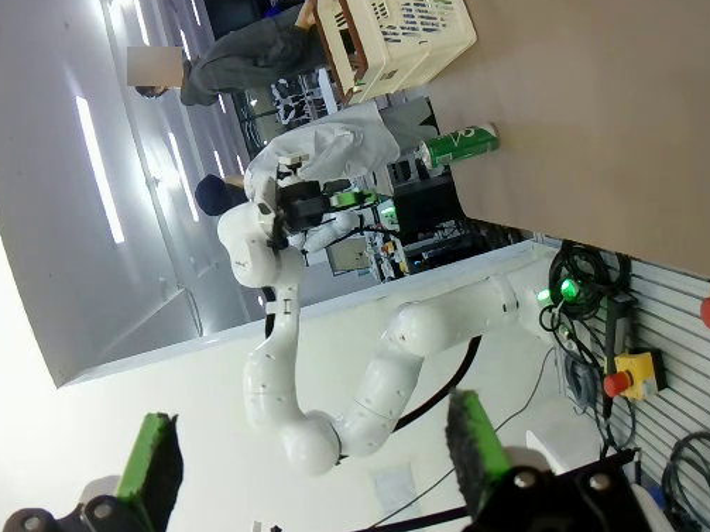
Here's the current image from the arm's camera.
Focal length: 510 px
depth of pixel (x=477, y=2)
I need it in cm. 72.1 centimeters
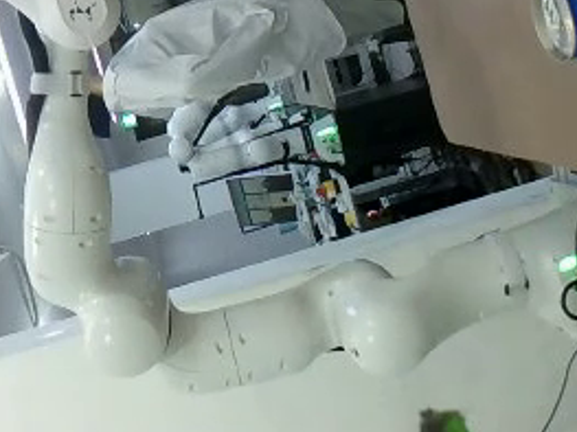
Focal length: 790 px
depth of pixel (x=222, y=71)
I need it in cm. 198.0 centimeters
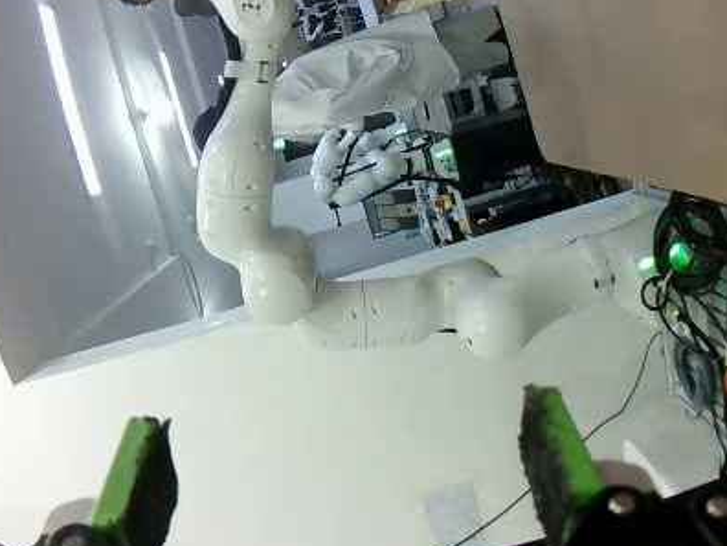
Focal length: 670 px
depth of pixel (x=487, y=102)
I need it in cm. 384.2 centimeters
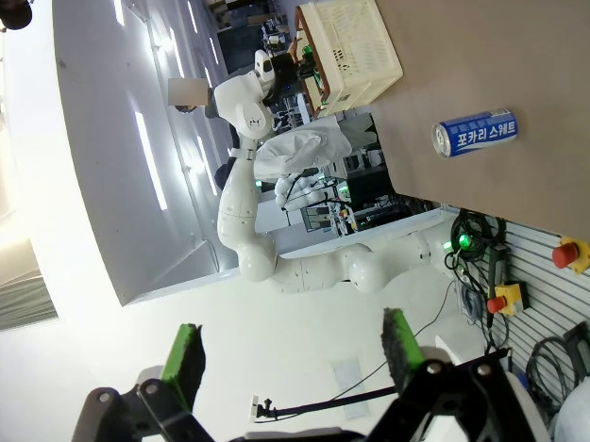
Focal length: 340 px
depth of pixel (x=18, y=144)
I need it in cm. 192.1 centimeters
